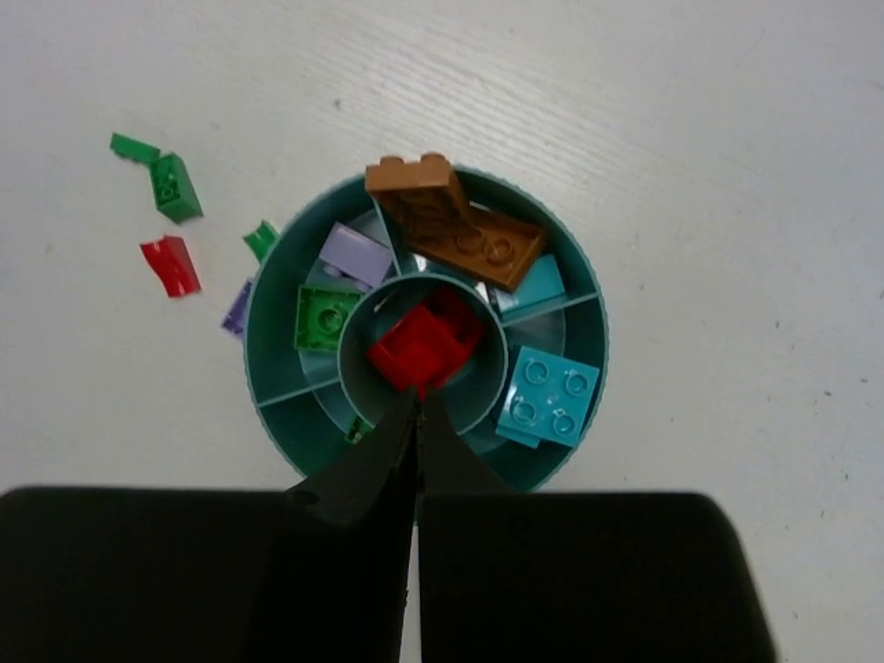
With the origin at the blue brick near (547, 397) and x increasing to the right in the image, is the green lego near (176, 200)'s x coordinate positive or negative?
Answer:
negative
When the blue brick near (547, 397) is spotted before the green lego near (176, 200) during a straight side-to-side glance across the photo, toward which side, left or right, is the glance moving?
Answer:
left
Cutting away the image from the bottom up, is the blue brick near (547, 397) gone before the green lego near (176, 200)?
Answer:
yes
